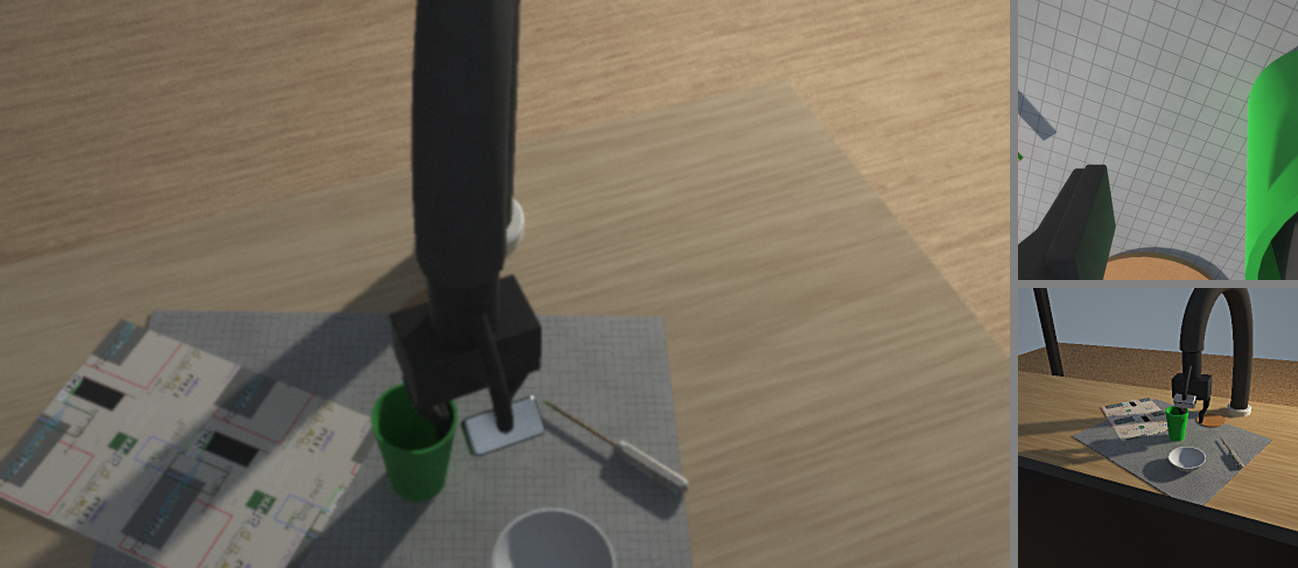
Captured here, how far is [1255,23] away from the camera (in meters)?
0.149

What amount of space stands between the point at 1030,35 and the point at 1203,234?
0.455 feet

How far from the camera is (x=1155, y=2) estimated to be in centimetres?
15.0

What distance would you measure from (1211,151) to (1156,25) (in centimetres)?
6.8

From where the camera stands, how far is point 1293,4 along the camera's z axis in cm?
14.4

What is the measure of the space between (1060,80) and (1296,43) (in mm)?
107

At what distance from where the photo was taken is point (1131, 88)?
171 mm

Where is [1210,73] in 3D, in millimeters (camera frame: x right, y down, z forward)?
(24, -30, 162)

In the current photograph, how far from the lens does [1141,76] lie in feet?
0.548

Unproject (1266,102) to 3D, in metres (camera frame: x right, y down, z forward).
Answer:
(0.039, -0.013, 0.126)

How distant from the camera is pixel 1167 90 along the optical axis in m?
0.169

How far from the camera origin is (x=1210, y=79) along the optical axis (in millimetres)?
164

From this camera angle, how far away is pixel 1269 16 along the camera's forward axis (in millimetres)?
147

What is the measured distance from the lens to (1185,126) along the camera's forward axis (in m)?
0.178

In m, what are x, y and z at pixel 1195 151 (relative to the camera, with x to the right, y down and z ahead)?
(0.019, 0.006, 0.184)

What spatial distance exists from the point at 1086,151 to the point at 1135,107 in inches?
1.48
